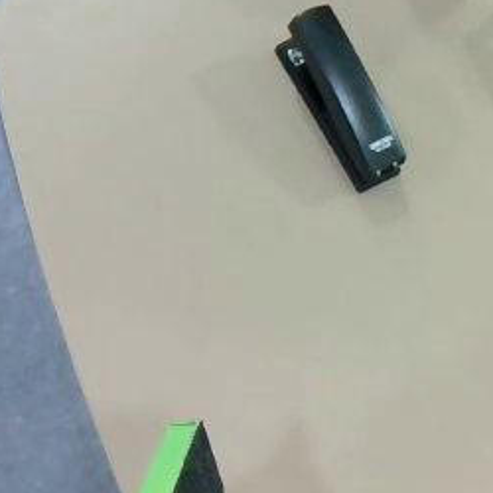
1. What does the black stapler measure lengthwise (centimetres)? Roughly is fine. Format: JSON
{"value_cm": 12}
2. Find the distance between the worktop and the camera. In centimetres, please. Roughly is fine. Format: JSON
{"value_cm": 43}
